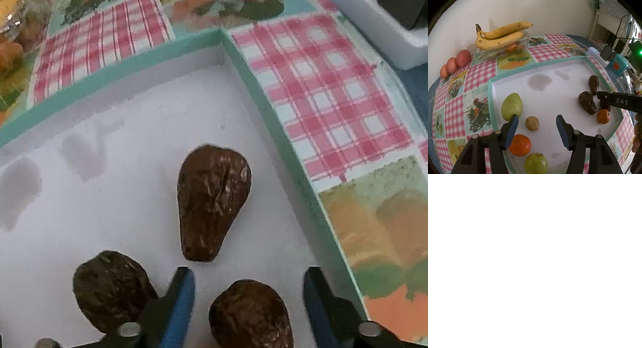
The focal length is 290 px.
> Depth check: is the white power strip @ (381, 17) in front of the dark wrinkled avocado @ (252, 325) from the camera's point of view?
No.
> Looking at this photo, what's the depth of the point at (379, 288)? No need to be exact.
13cm.
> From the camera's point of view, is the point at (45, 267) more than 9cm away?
Yes.
